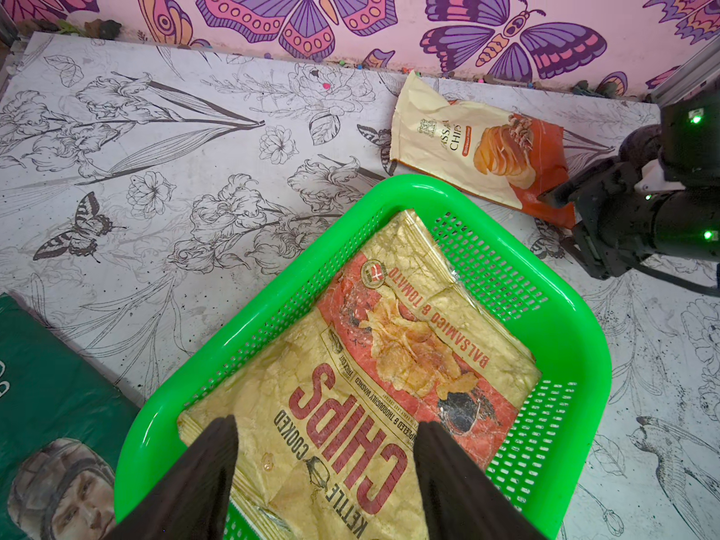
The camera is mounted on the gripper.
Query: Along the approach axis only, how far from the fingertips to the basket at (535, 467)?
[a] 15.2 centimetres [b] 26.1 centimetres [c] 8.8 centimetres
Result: c
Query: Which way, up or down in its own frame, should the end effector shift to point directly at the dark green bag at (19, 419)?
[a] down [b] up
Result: a
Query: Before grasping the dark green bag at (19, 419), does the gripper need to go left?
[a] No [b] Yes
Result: b
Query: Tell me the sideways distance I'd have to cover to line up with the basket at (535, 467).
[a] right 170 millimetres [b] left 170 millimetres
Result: a
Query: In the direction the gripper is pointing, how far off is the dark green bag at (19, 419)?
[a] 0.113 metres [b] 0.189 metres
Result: a
